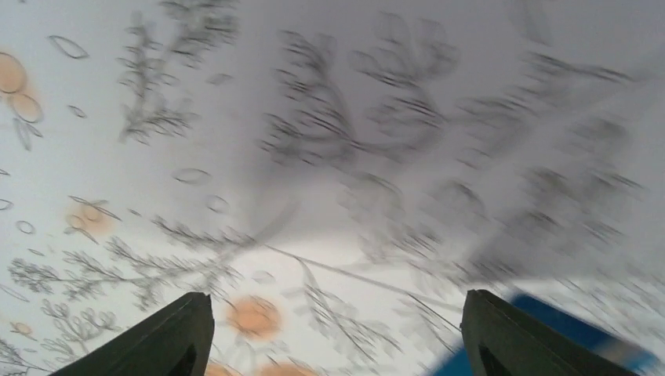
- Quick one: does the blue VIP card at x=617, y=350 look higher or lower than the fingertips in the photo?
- lower
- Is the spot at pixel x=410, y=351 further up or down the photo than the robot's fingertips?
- down
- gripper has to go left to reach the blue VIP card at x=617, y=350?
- no
